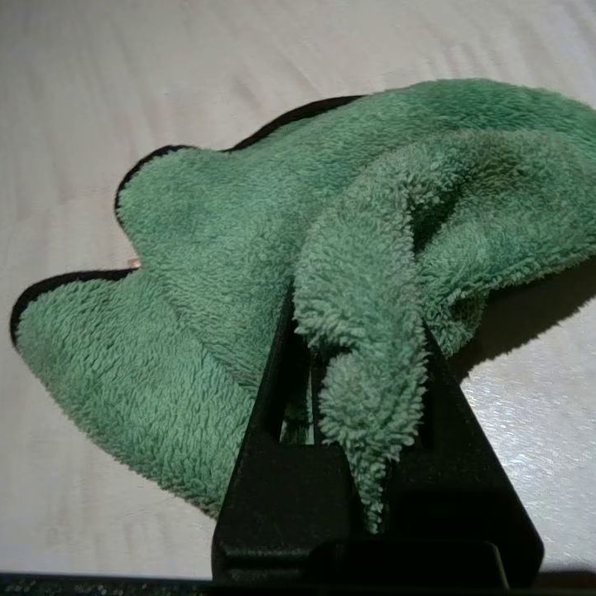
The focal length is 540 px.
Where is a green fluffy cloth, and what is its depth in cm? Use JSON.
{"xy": [441, 191], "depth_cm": 12.0}
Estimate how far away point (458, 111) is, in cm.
13.9
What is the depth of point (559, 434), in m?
0.143
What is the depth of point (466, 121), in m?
0.138
